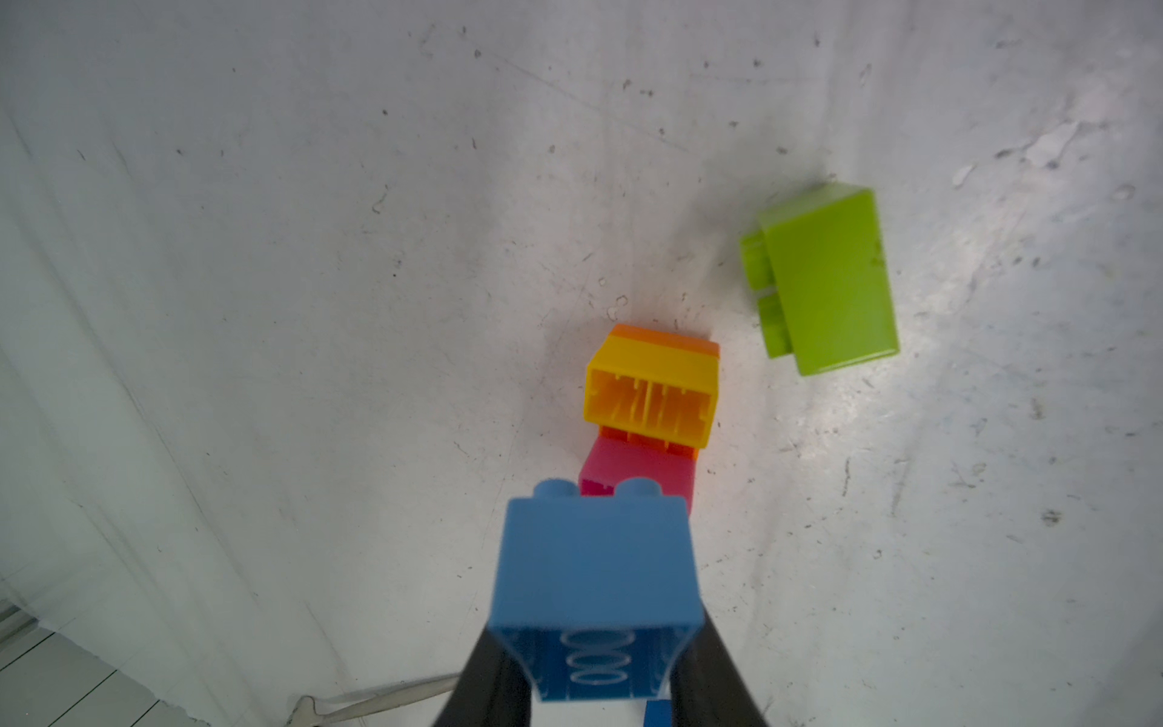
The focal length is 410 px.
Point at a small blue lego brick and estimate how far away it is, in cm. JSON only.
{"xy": [619, 586], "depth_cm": 5.9}
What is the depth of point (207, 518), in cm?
22.7
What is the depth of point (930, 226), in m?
0.095
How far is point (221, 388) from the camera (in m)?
0.180
